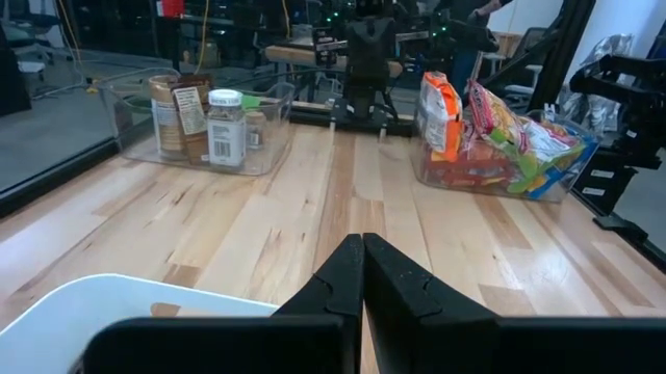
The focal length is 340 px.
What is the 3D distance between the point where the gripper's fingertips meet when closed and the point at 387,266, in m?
0.030

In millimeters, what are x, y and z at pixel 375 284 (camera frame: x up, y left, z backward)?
(-24, -10, -86)

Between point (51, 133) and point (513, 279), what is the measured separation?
3.293m

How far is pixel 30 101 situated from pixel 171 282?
3.965 metres

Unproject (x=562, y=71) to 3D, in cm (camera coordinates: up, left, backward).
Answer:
(22.9, -43.6, -64.1)

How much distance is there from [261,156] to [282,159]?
72 mm

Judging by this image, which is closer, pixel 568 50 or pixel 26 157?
pixel 568 50

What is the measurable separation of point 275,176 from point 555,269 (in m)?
0.372

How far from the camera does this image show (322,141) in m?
0.651

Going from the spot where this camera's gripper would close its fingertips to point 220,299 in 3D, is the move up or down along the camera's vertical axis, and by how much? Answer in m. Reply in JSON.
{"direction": "down", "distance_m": 0.040}

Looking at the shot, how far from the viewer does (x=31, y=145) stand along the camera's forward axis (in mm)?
2363

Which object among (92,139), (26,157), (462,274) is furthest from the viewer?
(92,139)

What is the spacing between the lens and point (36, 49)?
3924 millimetres

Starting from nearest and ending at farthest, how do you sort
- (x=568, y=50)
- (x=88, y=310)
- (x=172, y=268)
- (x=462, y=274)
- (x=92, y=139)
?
(x=88, y=310) → (x=172, y=268) → (x=462, y=274) → (x=568, y=50) → (x=92, y=139)

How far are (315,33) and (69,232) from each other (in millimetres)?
420

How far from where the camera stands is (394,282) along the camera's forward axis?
7.2 cm

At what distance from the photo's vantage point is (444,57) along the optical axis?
0.529 meters

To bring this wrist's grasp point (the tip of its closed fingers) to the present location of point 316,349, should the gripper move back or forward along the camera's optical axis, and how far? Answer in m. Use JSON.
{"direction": "back", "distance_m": 0.074}

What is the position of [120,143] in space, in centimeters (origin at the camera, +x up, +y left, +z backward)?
(6.9, 31.7, -49.4)

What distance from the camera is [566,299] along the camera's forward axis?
0.329 metres

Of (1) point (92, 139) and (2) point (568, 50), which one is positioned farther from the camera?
(1) point (92, 139)

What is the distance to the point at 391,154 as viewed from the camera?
627mm

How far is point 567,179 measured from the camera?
0.502 meters

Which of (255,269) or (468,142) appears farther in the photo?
(468,142)

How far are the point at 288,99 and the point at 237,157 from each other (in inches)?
5.09

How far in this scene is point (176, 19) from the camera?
13.658ft

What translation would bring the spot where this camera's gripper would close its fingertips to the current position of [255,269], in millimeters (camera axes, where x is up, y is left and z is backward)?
(-57, 86, -212)
